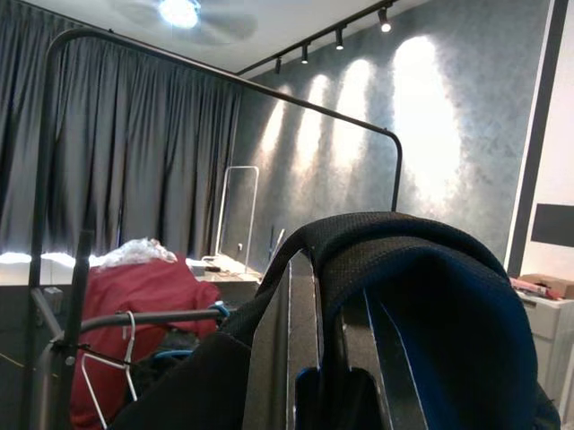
[request] What is the depth value of the spot at (383, 250) in inches? No need to be exact.
[reply] 3 inches
[request] Depth-wise, the spot at (465, 410) or the spot at (50, 84): which comes first?
[reply] The spot at (465, 410)
[request] From where this photo was taken, how far away is the spot at (48, 310) in inches? No need to be exact.
[reply] 29 inches
[request] Checking: how far is the spot at (308, 267) from my camera right now in inches? No need to be exact.
[reply] 3 inches
[request] What's the 3D distance the spot at (308, 267) to the spot at (50, 84) in inches? No need to be exact.
[reply] 37 inches
[request] Are the camera and the spot at (287, 365) separated by more than 1 inch? Yes or no?
[reply] Yes
[request] Compute the norm of the vector from the spot at (383, 250) to the spot at (48, 310). Report lengths in inches. No need to be exact.
[reply] 33 inches
